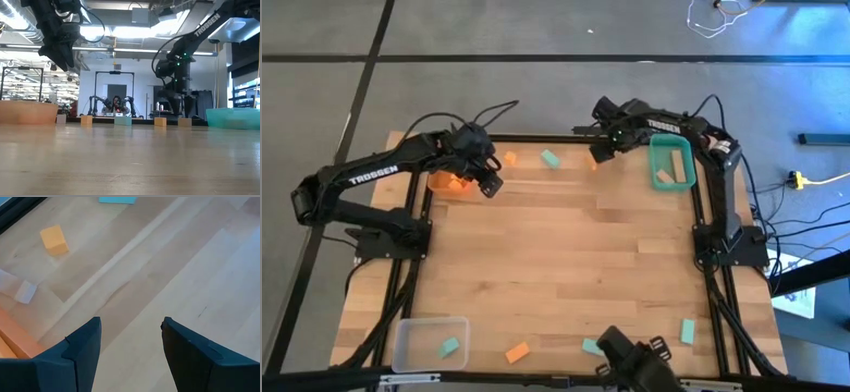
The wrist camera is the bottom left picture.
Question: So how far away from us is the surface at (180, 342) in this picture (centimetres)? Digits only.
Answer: 8.1

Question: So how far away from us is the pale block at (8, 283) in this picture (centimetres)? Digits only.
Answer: 24.3

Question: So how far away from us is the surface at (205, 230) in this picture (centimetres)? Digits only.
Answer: 32.8

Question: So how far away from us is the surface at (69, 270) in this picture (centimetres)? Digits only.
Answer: 27.3

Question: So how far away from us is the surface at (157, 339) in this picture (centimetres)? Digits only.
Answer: 28.3

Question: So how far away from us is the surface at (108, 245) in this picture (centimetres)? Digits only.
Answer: 29.0

